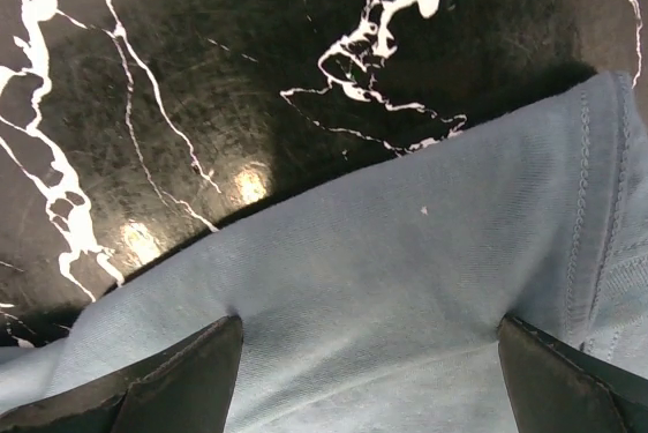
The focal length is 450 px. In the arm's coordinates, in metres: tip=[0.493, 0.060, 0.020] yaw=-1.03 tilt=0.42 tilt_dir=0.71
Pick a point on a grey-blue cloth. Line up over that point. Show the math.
Grey-blue cloth: pixel (370, 286)
Spot straight below the gripper: (368, 328)
Offset right in the image ≈ 0.002 m
Offset up in the image ≈ 0.019 m
Image right, in the arm's axes = (cos(yaw), sin(yaw)) = (cos(-1.03), sin(-1.03)) = (0.515, -0.857)
Image up, in the arm's axes = (-sin(yaw), cos(yaw)) = (0.857, 0.515)
Move = offset right · image right + offset up · image up = 0.002 · (0.515, -0.857) + 0.019 · (0.857, 0.515) = (0.017, 0.008) m
New position = tip + move = (0.493, 0.060) + (0.017, 0.008) = (0.510, 0.068) m
Length of the move = √(0.017² + 0.008²) = 0.019 m
Lined up already (within 0.02 m)? 0.019 < 0.02, so yes
